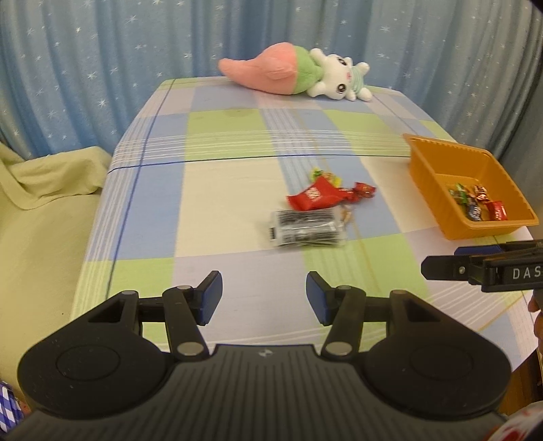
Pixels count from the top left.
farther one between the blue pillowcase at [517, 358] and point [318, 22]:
not in frame
depth reading for the pink-green carrot:
49.8 centimeters
orange tray position in the image:
[428, 176]
the red packet at [314, 197] distance to camera:
31.2 centimeters
measured distance the checked tablecloth at [221, 190] to point [186, 333]:
29.0 centimeters
